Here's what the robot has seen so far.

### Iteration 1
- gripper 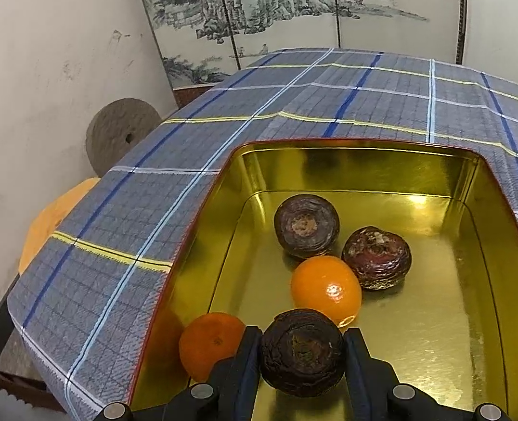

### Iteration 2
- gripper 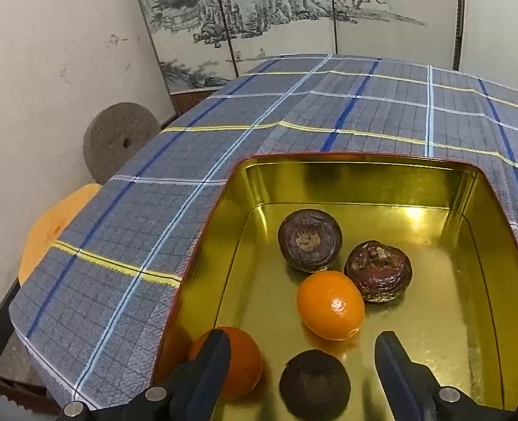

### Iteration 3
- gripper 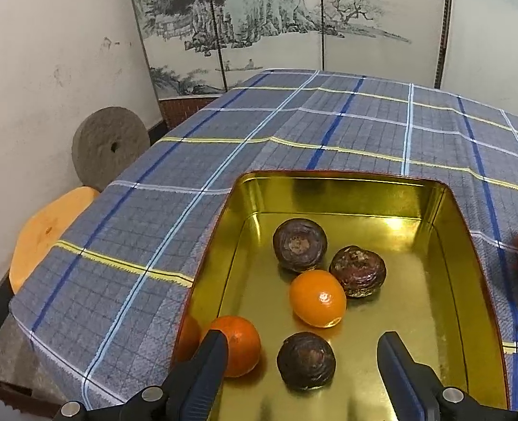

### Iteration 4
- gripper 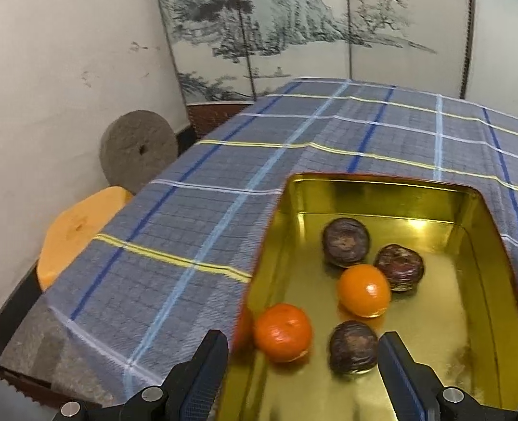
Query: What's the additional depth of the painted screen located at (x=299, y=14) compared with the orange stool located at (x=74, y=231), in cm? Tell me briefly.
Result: Roughly 38.5 centimetres.
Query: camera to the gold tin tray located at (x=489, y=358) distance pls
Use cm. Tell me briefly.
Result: Estimated at 14.1 centimetres.
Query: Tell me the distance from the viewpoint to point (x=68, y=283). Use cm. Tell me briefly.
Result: Around 28.2 centimetres.
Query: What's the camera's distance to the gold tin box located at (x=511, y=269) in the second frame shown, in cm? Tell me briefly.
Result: It's 11.4 centimetres away.
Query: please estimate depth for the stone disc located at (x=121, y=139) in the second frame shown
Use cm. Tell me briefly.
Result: I'd say 137.9 centimetres.
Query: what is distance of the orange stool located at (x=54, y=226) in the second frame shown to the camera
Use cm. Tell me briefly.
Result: About 62.2 centimetres from the camera.
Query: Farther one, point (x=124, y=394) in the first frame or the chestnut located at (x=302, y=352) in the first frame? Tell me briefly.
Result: I think point (x=124, y=394) in the first frame.
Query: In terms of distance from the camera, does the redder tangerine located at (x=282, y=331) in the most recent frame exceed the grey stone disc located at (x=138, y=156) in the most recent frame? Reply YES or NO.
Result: NO
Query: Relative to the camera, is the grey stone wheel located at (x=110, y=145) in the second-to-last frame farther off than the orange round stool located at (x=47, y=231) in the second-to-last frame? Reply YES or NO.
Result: YES
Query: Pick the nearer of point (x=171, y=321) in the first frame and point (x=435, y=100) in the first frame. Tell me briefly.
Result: Point (x=171, y=321) in the first frame is nearer.
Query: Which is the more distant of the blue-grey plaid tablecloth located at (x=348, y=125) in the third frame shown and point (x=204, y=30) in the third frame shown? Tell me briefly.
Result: Point (x=204, y=30) in the third frame shown is the more distant one.
